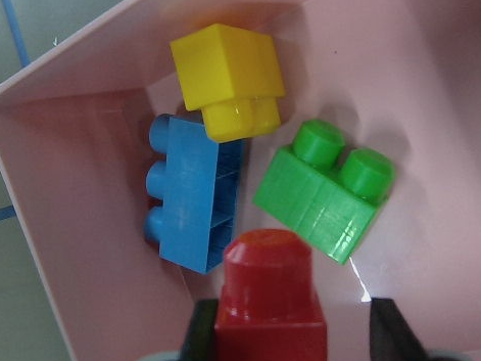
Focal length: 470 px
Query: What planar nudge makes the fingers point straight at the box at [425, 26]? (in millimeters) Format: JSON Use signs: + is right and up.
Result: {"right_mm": 77, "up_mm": 115}
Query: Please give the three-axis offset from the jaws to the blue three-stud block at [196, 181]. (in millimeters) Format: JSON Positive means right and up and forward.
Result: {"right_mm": -50, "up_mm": 25, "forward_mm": 136}
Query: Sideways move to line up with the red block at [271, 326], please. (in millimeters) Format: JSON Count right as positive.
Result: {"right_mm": -8}
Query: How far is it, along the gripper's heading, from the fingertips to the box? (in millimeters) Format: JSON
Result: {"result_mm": 108}
